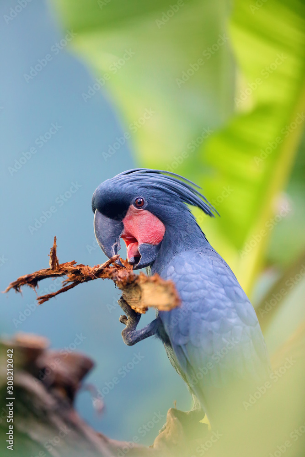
What is the longest dimension of the splintered wood piece at (109, 269) in inches? Answer in JSON.

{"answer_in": 9.1}

